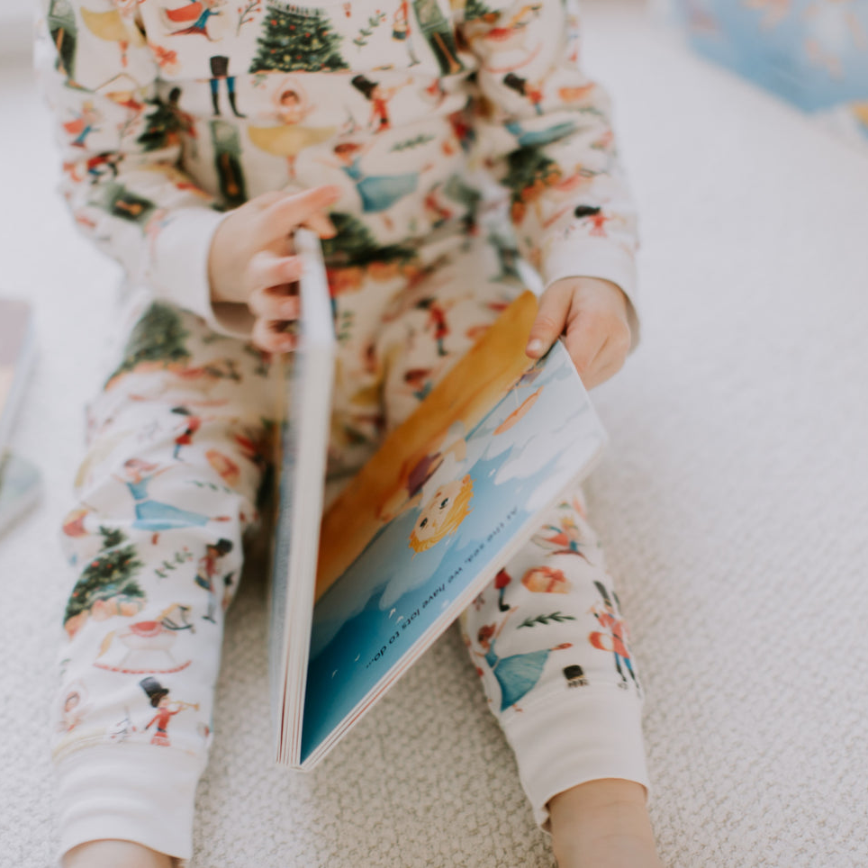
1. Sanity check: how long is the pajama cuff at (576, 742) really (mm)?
60mm.
